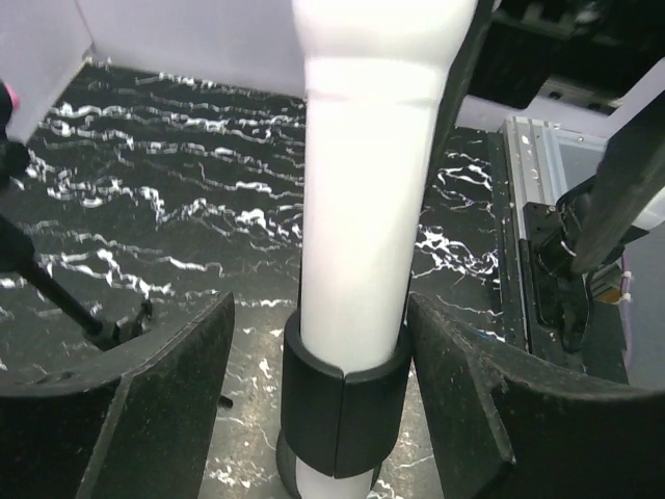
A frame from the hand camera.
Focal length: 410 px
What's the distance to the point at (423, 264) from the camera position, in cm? 55.5
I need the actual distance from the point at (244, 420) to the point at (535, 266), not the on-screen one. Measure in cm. 43.0
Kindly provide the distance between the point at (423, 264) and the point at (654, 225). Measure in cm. 25.7
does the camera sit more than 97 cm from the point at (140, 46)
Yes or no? no
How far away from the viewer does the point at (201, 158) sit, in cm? 60.9
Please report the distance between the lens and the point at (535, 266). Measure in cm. 56.1
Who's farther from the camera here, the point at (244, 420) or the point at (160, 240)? point at (160, 240)
